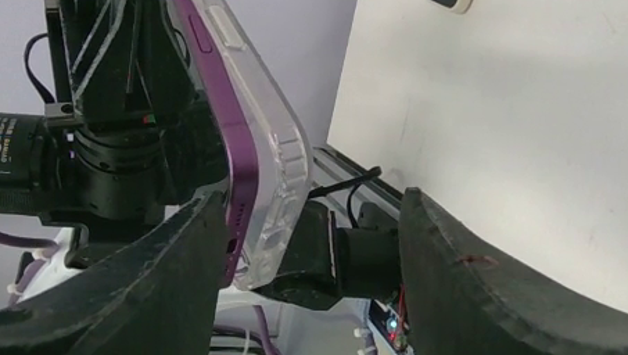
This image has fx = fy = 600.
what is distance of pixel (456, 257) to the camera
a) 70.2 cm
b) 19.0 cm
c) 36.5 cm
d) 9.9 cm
d)
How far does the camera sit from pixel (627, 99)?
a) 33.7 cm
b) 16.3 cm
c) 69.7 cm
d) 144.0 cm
a)
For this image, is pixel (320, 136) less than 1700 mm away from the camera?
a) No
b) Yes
b)
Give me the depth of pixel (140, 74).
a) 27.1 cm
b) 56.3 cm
a)
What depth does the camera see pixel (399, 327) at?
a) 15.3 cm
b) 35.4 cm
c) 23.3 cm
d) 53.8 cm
d)
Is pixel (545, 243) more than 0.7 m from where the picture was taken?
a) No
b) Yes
a)
